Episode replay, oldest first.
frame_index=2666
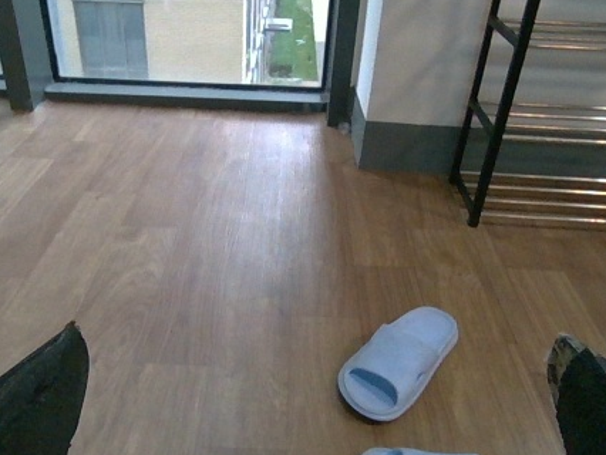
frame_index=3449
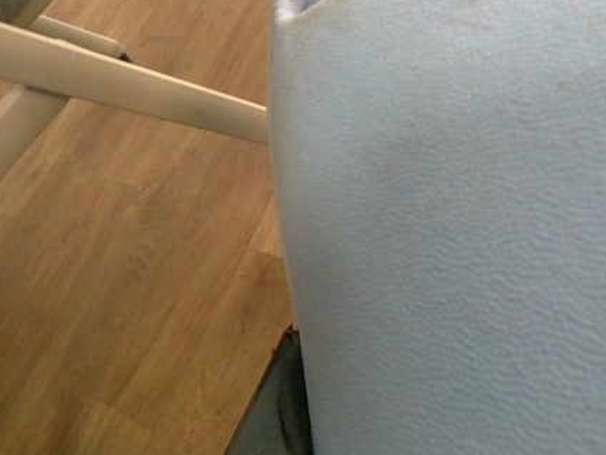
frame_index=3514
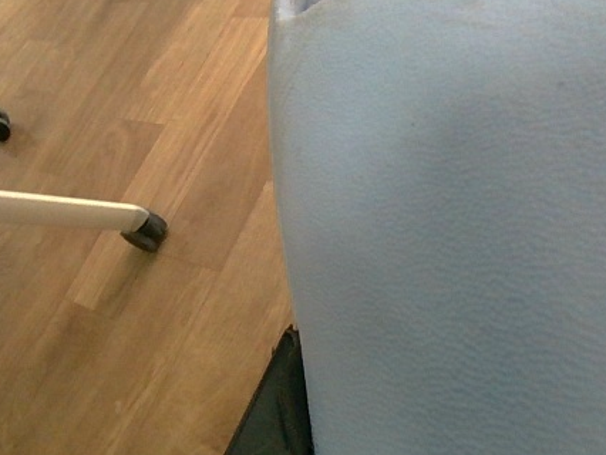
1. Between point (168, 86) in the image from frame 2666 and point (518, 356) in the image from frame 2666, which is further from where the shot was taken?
point (168, 86) in the image from frame 2666
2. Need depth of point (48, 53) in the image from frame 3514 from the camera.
about 116.6 cm
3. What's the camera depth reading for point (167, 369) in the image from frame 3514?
about 66.0 cm
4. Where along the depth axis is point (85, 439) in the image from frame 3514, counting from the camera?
about 65.4 cm
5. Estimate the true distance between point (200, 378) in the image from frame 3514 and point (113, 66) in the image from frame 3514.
about 66.5 cm
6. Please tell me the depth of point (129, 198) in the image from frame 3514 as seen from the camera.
about 82.5 cm
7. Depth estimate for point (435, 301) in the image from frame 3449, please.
about 6.3 cm
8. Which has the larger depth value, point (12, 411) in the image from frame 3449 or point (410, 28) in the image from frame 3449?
point (12, 411) in the image from frame 3449
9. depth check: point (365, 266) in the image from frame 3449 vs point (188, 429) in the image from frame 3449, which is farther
point (188, 429) in the image from frame 3449
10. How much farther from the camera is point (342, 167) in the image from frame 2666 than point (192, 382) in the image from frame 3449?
69.0 cm
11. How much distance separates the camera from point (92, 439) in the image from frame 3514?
about 64.9 cm
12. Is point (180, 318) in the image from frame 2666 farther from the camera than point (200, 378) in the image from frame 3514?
yes
